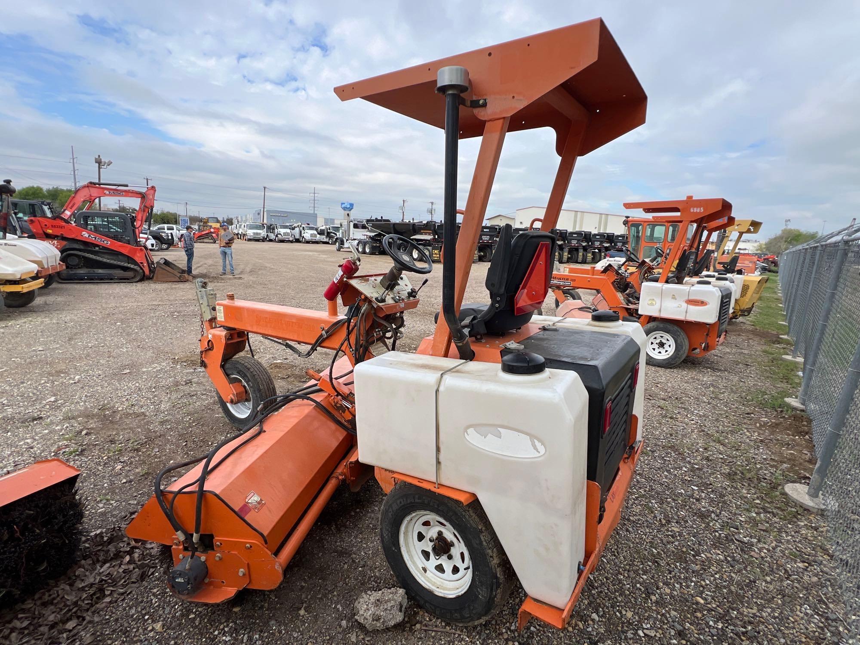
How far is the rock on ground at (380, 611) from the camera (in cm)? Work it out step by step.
Endpoints: (353, 606), (406, 606)
Physical size ≈ 25.2 cm
Size in the image = 406 − 353 = 53 px
Focal length ≈ 440 px
Distance from the camera = focal length × physical size ÷ size in the image = 440 × 25.2 ÷ 53 = 209.2 cm
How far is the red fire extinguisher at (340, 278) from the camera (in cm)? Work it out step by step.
Endpoints: (355, 261), (325, 298)
Physical size ≈ 31.0 cm
Size in the image = √((355 − 325)² + (298 − 261)²) = 48 px
Distance from the camera = focal length × physical size ÷ size in the image = 440 × 31.0 ÷ 48 = 284.2 cm
